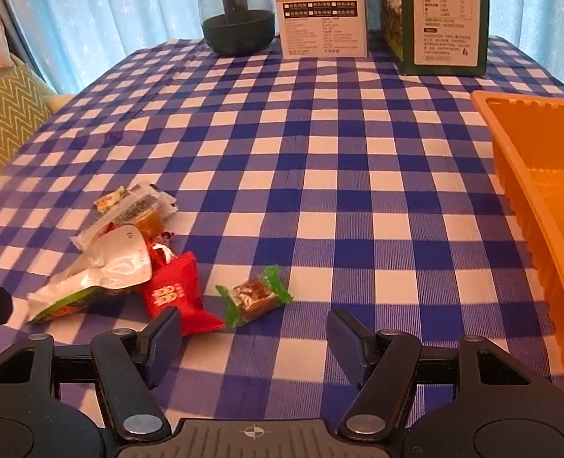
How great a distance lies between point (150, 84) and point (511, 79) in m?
0.551

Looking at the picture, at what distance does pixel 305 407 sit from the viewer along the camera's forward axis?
0.187 m

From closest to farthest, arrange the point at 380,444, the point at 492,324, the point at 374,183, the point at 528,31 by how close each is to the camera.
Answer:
the point at 380,444, the point at 492,324, the point at 374,183, the point at 528,31

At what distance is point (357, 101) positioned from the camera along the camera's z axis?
0.418 metres

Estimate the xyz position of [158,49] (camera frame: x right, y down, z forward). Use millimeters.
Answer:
(-254, -380, 710)

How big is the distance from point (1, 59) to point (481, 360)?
4.919ft

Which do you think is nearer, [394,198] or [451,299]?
[451,299]

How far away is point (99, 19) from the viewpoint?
983 millimetres

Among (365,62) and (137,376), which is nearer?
(137,376)

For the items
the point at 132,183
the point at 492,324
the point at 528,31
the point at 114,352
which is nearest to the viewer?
the point at 114,352

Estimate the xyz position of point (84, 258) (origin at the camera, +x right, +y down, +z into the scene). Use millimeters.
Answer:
(-138, 21, 242)

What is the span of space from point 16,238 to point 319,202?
11.61 inches

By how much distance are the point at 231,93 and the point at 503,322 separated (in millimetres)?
406

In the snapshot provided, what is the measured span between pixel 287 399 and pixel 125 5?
1117 mm

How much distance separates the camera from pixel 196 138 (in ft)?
1.302

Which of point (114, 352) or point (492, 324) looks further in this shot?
point (492, 324)

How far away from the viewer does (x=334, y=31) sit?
1.687ft

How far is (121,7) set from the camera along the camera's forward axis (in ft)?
2.965

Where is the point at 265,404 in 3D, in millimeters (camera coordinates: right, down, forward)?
(-8, 95, 191)

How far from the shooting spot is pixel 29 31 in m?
1.055

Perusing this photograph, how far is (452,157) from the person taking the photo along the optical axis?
33.1 centimetres

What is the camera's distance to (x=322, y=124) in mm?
387

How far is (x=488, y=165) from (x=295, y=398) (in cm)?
27.1
